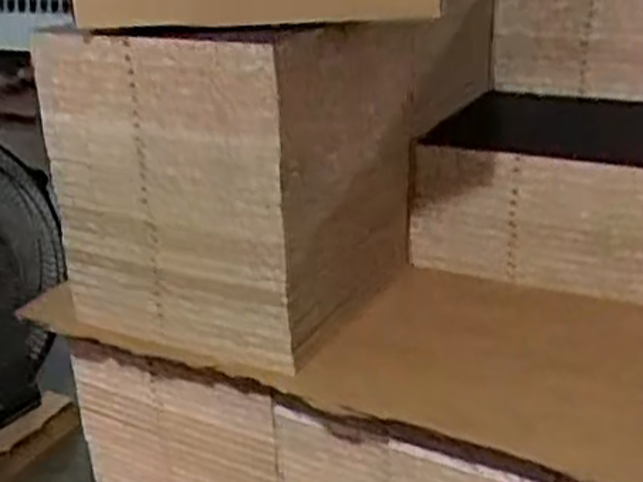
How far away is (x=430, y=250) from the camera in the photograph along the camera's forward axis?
3.195 feet

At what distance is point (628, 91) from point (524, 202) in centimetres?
30.7

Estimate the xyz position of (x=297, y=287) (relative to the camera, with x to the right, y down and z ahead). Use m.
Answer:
(-0.022, 0.042, 0.785)

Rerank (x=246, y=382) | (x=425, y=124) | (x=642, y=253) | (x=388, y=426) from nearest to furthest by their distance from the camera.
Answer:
(x=388, y=426)
(x=246, y=382)
(x=642, y=253)
(x=425, y=124)

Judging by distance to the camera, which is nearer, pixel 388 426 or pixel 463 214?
pixel 388 426

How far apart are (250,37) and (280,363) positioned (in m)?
0.297

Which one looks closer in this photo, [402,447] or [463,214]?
[402,447]

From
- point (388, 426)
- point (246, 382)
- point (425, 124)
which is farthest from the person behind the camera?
point (425, 124)

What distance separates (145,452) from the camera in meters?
0.967

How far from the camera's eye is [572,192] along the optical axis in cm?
89.8

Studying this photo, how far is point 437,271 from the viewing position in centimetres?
98.9

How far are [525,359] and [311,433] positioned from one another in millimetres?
218

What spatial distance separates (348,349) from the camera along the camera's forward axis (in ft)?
2.795

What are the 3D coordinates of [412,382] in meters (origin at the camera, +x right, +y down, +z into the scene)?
(0.081, 0.127, 0.769)

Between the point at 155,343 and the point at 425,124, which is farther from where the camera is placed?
the point at 425,124

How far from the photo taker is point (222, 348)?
83.4 cm

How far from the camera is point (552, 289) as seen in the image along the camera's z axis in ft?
3.123

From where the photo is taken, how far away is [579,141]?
129.0cm

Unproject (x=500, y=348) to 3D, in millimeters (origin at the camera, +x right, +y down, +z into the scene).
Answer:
(176, 106, 851)

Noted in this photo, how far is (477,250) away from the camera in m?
0.981

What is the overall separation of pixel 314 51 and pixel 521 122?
54.6 centimetres

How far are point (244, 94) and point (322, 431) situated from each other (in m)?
0.322

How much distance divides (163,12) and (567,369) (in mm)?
522
